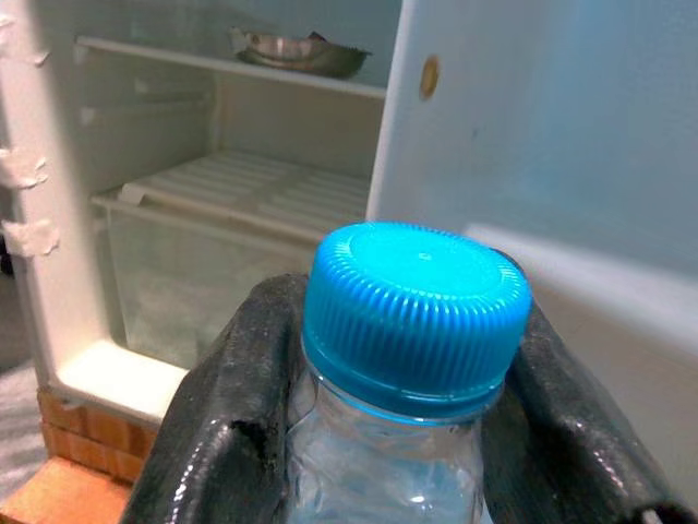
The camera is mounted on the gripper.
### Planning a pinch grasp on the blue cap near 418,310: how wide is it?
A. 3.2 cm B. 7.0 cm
A

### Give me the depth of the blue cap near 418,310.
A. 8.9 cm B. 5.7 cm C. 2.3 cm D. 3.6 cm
B

